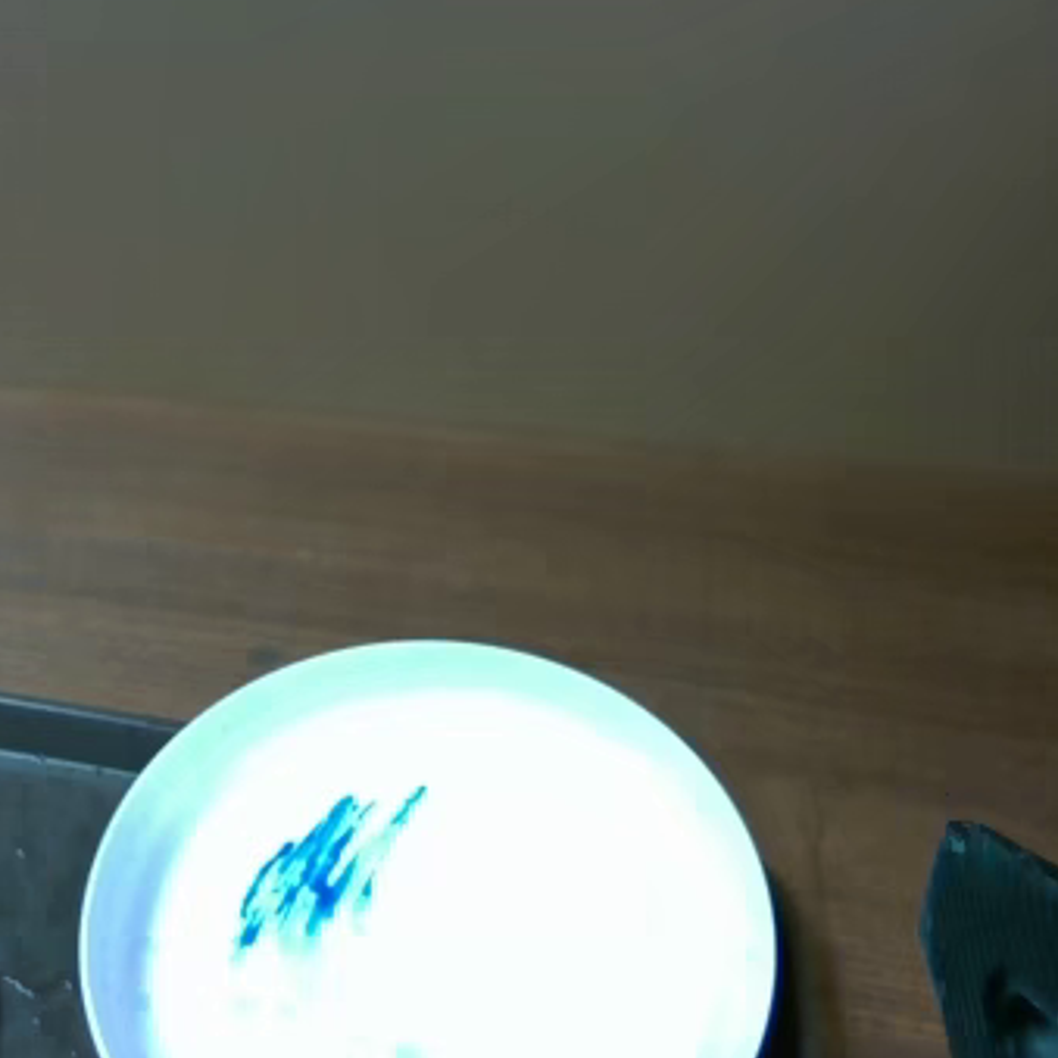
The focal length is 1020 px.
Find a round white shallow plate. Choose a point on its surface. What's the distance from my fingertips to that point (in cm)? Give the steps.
Where the fingertips would meet: at (434, 867), depth: about 9.5 cm
Round white shallow plate: at (429, 869), depth: about 30.3 cm
Forward = object depth - fingertip depth = 30.3 - 9.5 = 20.8 cm
Right of the fingertips: about -0.2 cm
Down from the fingertips: about 7.7 cm
Distance = sqrt(forward^2 + right^2 + down^2) = sqrt(20.8^2 + (-0.2)^2 + 7.7^2) = 22.2 cm
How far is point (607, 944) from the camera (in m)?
0.28
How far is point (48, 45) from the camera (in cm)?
56.2
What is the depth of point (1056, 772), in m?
0.37
